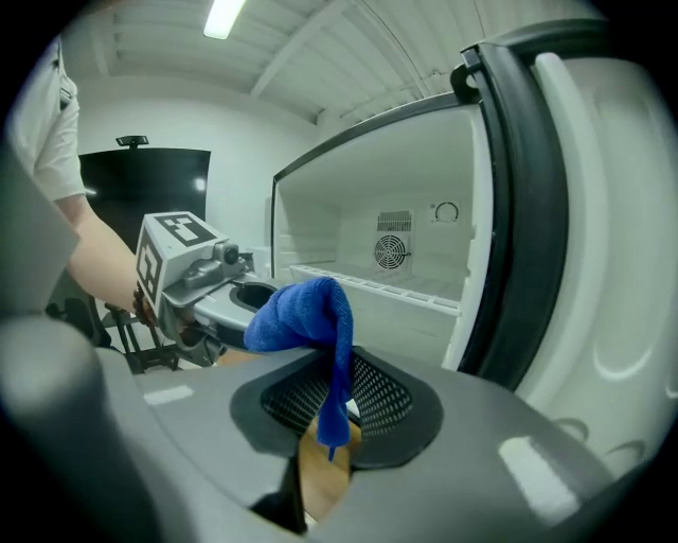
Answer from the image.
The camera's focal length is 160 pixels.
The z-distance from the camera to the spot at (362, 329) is 46.6 cm.
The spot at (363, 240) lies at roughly 43.5 cm from the camera.
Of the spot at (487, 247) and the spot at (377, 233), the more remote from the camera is the spot at (377, 233).
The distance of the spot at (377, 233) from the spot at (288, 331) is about 35.5 cm.
